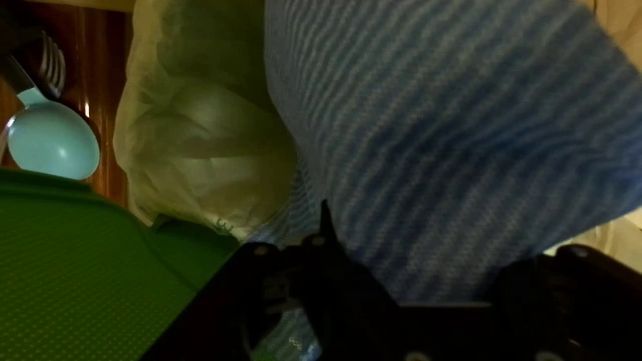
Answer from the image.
Work out how far the spot at pixel (562, 71) is from the camera's viewpoint. I need it in metres.
0.095 m.
Does the spot at pixel (547, 111) appear closer to the camera than the spot at pixel (271, 194) in this picture? Answer yes or no.
Yes.
Which is at less depth: the spot at pixel (221, 185) or the spot at pixel (74, 114)?
The spot at pixel (221, 185).
Camera distance of the spot at pixel (465, 156), in metres?
0.110 m.
Please tell me the depth of the spot at pixel (571, 112) as seen from the camera. I need it in metres.
0.097 m.
Estimate the distance that separates the spot at pixel (271, 194) and the spot at pixel (547, 111). I need it in metres.
0.201 m.
